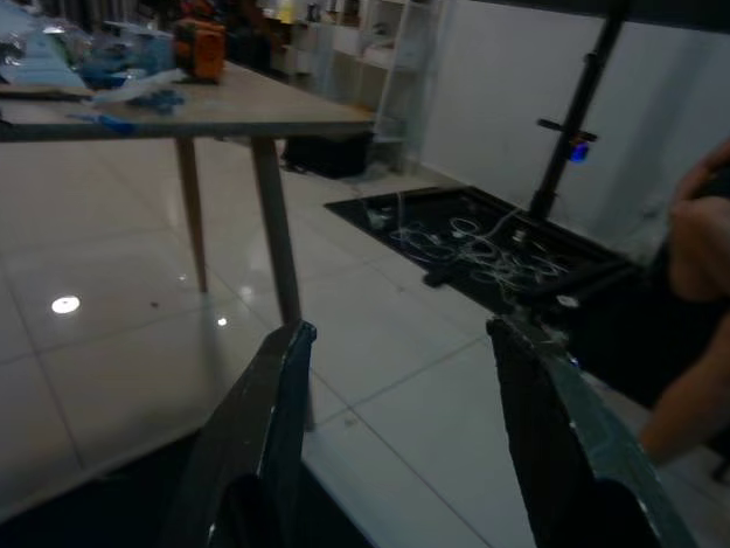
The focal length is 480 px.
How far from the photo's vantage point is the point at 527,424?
8.7cm

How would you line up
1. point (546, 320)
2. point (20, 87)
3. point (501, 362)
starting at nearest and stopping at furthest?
point (501, 362)
point (20, 87)
point (546, 320)

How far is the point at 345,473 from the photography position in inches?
39.07

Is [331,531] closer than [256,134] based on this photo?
No

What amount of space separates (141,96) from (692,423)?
1113 mm

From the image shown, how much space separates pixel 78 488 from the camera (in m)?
0.87

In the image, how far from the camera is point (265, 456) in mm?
69

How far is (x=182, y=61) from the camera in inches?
35.81

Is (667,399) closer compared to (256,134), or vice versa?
(256,134)

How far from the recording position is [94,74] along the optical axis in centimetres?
71.1

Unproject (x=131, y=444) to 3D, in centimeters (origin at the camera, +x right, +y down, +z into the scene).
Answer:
(-47.3, 34.6, 96.6)

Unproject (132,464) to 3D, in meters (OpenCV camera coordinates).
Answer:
(-0.452, 0.371, 0.928)

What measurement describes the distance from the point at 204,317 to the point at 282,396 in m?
1.35

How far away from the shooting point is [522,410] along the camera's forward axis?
9.0cm

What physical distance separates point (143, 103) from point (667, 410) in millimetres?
1087

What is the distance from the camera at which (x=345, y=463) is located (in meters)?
1.02

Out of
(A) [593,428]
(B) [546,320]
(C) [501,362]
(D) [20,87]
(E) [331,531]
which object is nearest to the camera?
(A) [593,428]

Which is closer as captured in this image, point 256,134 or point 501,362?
point 501,362

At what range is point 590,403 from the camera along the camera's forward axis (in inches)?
2.96

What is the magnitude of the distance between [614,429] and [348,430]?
107.8 cm

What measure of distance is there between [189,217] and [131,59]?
1.792 feet

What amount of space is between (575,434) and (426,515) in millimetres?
979

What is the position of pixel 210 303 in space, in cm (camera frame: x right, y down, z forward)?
(-45.5, 8.6, 141.6)
